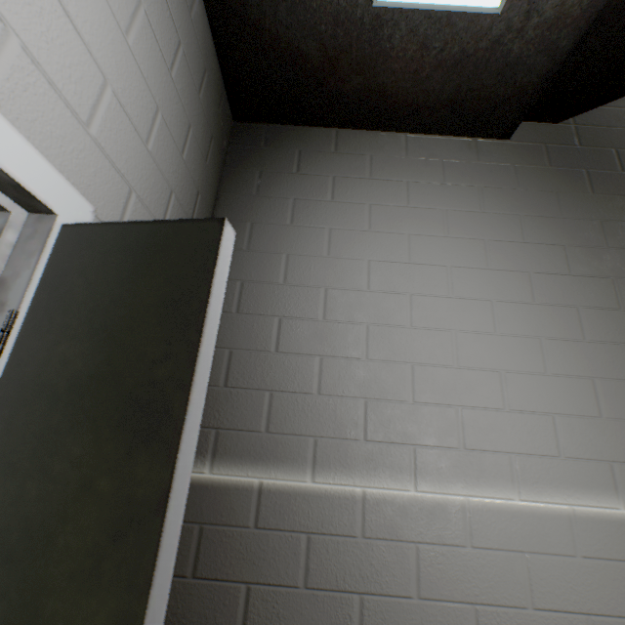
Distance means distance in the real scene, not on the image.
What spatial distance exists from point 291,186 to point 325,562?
1690mm

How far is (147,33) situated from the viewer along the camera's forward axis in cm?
95

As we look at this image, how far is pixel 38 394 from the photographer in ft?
1.75

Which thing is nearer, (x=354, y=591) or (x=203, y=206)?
(x=354, y=591)

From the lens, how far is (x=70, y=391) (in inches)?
20.6

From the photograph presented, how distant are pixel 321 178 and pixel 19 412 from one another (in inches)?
62.2

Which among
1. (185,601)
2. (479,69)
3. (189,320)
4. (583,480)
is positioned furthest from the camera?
(479,69)

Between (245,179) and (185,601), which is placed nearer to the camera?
(185,601)

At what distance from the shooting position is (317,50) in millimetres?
1447

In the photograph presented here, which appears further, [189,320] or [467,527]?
[467,527]

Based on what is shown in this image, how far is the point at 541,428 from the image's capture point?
129cm

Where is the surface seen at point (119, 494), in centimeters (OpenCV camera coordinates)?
(-28, 26, 45)

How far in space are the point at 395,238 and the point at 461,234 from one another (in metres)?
0.34

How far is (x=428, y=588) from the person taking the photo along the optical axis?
1111mm

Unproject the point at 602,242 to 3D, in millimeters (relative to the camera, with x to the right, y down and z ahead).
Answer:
(1471, -355, 1588)

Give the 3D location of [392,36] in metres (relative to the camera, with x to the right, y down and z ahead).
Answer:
(0.35, -1.21, 1.37)

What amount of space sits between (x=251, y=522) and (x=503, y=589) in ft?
3.06

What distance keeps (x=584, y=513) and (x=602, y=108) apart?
224 centimetres

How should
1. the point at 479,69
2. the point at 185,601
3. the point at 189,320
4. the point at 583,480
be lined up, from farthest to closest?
the point at 479,69, the point at 583,480, the point at 185,601, the point at 189,320

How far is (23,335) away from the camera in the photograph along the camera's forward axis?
580 millimetres

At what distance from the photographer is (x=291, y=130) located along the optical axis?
1.82m

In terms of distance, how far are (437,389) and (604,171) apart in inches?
63.5

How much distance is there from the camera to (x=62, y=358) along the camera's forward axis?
0.55 metres
